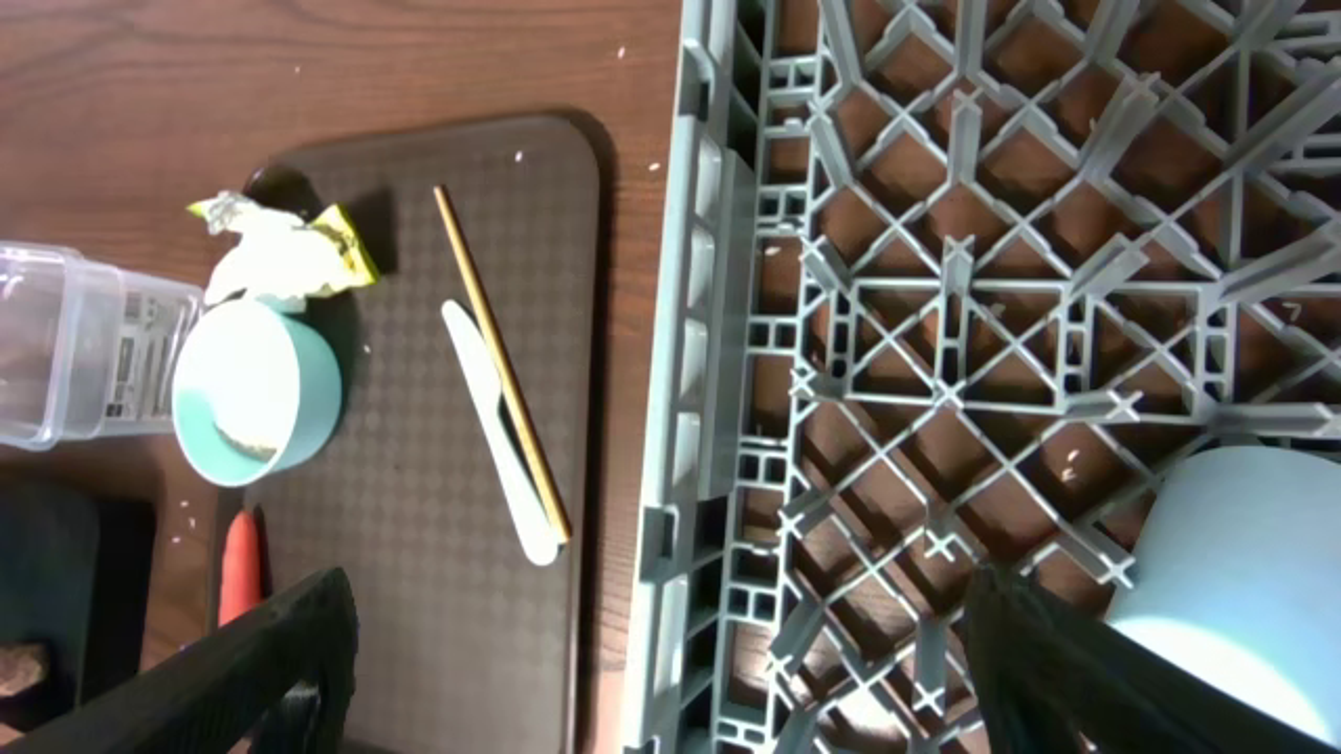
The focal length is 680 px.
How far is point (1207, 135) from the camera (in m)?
0.280
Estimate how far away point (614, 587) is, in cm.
37.9
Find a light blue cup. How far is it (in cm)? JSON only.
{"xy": [258, 359], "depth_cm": 45.6}
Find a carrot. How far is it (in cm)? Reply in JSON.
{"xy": [239, 587], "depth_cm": 46.7}
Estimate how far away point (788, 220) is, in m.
0.342
